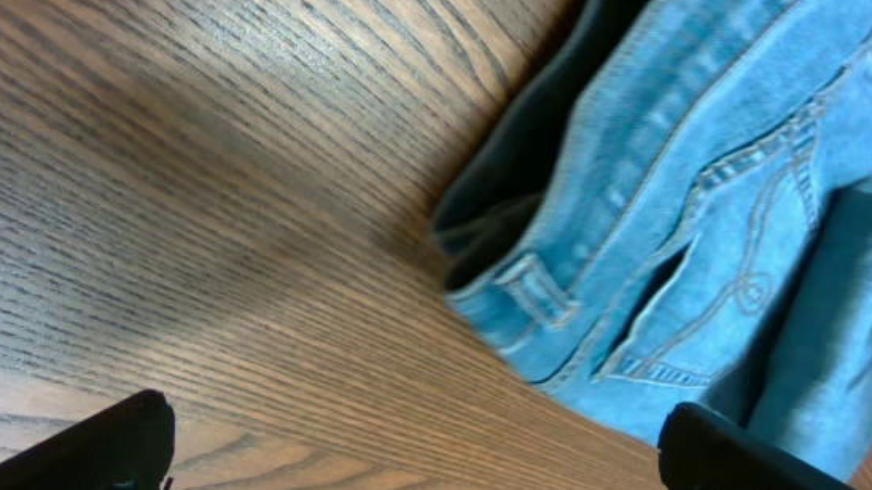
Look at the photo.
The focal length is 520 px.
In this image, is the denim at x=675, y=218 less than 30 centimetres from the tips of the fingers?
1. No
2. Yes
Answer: 2. Yes
